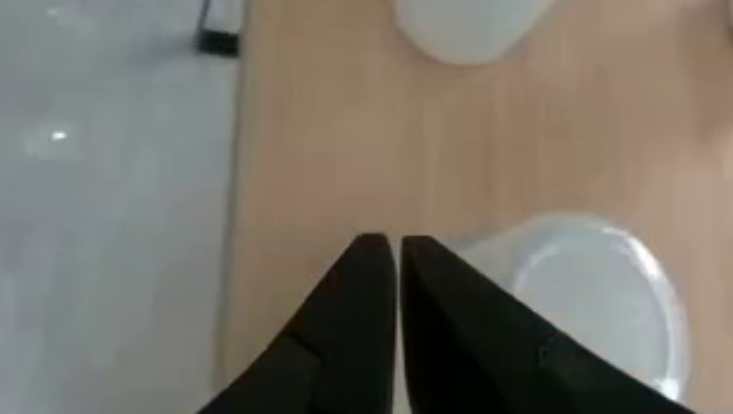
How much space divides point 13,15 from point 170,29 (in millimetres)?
63

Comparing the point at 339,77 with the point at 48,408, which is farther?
the point at 48,408

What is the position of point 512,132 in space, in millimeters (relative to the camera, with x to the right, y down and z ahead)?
(34, -18, 183)

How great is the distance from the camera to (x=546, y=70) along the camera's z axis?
191mm

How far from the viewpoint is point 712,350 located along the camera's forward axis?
0.595 feet

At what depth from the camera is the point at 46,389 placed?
10.63 inches

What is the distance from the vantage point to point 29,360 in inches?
10.65

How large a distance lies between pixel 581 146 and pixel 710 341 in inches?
2.07

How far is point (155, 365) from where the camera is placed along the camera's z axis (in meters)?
0.283

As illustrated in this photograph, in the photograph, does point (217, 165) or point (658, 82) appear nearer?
point (658, 82)

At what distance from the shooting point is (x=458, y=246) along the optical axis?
17.0 cm

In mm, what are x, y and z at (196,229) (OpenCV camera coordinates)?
(-66, 8, 302)

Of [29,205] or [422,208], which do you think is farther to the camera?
[29,205]

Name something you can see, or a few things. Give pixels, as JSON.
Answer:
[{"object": "white-capped bottle", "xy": [577, 293]}]

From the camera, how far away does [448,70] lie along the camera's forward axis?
183 mm

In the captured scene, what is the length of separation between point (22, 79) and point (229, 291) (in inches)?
7.57

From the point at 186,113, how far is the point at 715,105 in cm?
19.8

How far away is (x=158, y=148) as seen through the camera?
0.306 m
